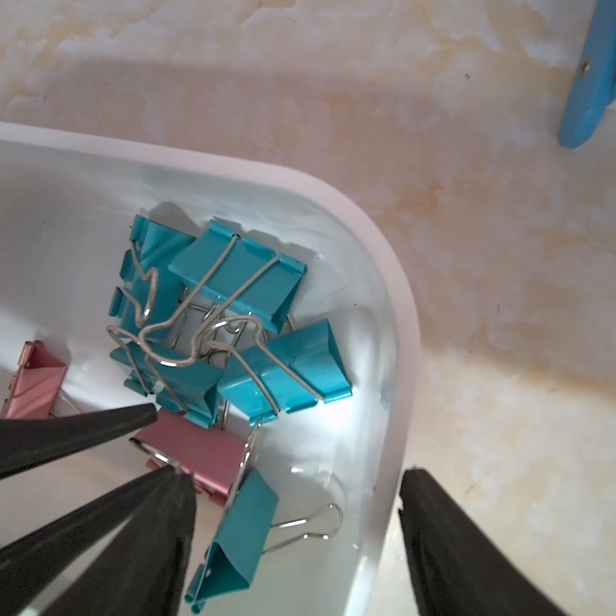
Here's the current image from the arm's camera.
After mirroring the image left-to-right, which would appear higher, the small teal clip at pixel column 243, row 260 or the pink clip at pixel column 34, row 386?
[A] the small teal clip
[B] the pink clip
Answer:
A
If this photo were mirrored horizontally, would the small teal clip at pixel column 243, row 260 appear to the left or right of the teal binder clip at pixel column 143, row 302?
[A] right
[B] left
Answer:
B
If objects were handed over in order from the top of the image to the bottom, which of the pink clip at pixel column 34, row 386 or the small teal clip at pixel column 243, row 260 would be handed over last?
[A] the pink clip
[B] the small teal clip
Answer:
A
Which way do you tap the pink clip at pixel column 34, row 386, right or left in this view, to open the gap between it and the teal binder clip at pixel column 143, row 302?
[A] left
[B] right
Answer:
A
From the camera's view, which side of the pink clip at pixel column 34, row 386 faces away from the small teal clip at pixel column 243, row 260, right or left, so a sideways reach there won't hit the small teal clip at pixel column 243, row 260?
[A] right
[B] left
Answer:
B
